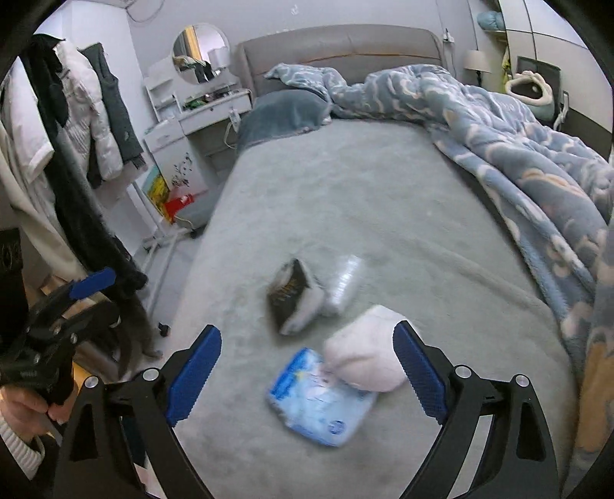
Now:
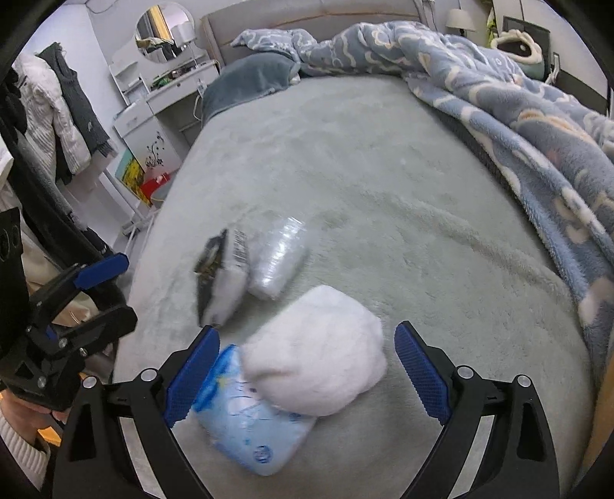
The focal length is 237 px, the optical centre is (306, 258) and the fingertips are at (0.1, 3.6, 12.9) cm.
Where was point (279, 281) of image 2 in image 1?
[345, 302]
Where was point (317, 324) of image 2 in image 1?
[384, 327]
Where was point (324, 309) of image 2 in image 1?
[385, 319]
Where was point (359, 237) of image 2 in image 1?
[398, 273]
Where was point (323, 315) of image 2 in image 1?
[386, 322]
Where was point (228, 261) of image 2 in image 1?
[312, 284]
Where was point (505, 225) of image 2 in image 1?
[506, 267]
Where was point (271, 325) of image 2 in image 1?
[351, 329]
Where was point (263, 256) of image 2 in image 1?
[332, 282]
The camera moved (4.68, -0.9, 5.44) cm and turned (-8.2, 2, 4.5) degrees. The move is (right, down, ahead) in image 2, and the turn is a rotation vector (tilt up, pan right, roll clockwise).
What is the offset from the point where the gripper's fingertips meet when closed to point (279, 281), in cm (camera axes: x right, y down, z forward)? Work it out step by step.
In image 1: (345, 302)
Lens distortion: small
Corrected for the turn = (345, 302) rotated by (8.2, -2, -4.5) degrees = (338, 265)
Shift in x = 338 - 279 = 59 px
Pixels from centre = 338 - 306 = 32 px
Depth = (focal length × move right - pixels from centre × move ahead) / shift = (237 × 4.68 - 32 × 5.44) / 59 = (1109.16 - 174.08) / 59 = 935.08 / 59 = 15.8 cm
Right of the camera = (x - centre x) × depth / focal length = (279 - 306) × 15.8 / 237 = -1.8 cm
Down from the camera = (y - centre y) × depth / focal length = (281 - 258) × 15.8 / 237 = 1.5 cm
Offset = (right, down, depth) - fingertips = (-1.8, 1.5, 15.8) - (0.1, 3.6, 12.9) = (-1.9, -2.1, 2.9) cm
Between the fingers? no
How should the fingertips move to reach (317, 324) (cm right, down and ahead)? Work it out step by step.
In image 1: (384, 327)
Lens distortion: too large to triangulate
Estimated depth ≈ 10.4 cm
Right of the camera = (x - centre x) × depth / focal length = (317 - 306) × 10.4 / 237 = 0.5 cm
Down from the camera = (y - centre y) × depth / focal length = (324 - 258) × 10.4 / 237 = 2.9 cm
Offset = (right, down, depth) - fingertips = (0.5, 2.9, 10.4) - (0.1, 3.6, 12.9) = (0.4, -0.7, -2.5) cm
Between the fingers? maybe
